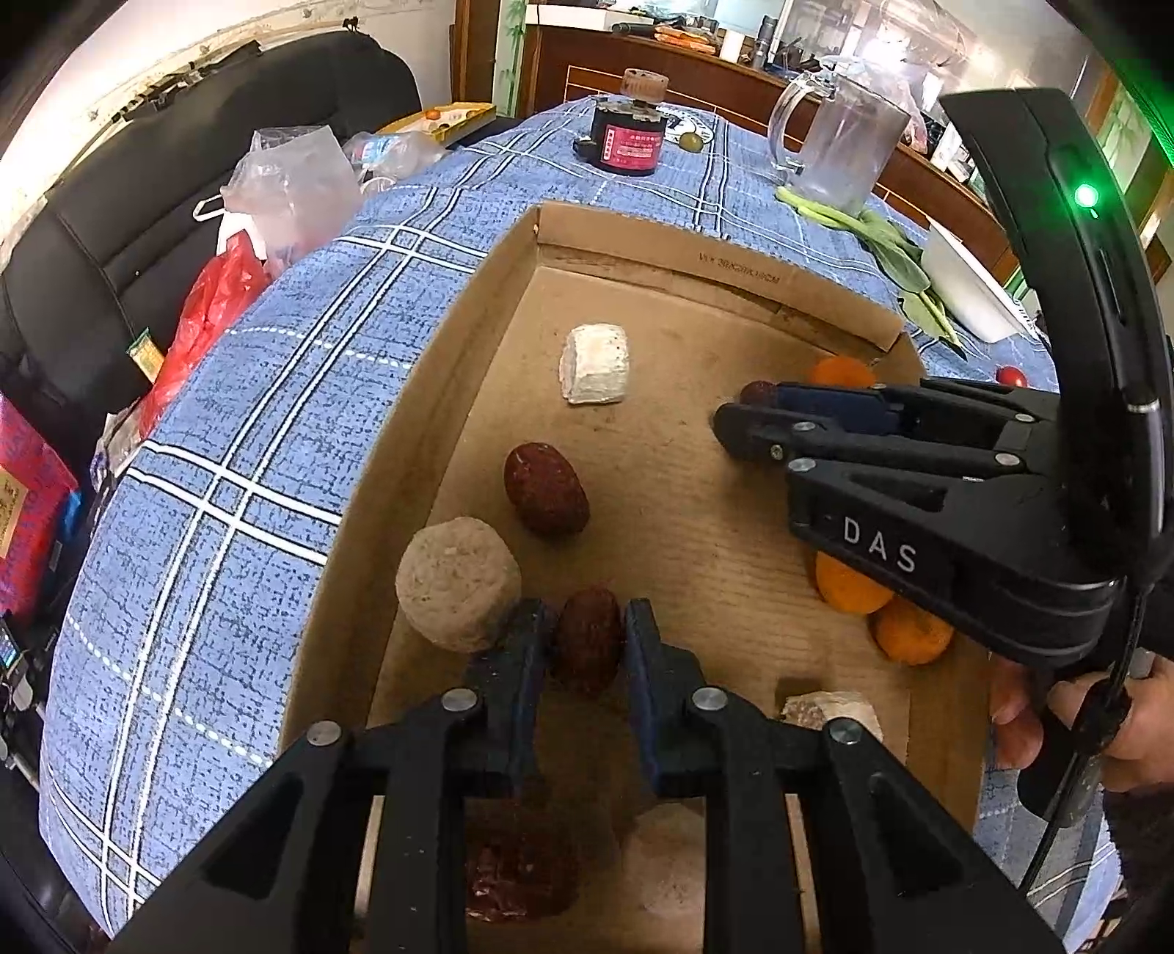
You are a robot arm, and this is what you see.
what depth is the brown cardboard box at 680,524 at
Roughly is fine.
About 0.15 meters
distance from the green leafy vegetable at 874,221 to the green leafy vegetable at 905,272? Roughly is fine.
About 0.08 meters
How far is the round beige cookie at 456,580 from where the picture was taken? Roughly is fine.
About 0.10 meters
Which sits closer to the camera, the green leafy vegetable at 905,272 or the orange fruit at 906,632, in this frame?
The orange fruit
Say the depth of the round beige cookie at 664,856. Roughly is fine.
About 0.10 meters
